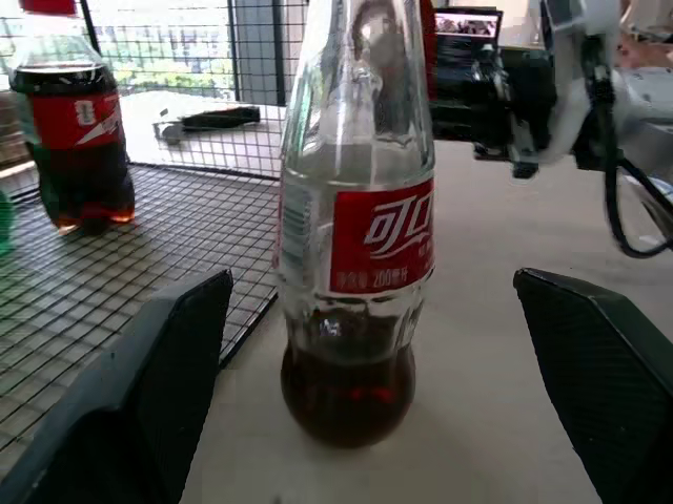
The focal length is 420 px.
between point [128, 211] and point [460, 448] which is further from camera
Point [128, 211]

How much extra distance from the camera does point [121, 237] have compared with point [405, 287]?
17.1 cm

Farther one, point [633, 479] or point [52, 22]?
Point [52, 22]

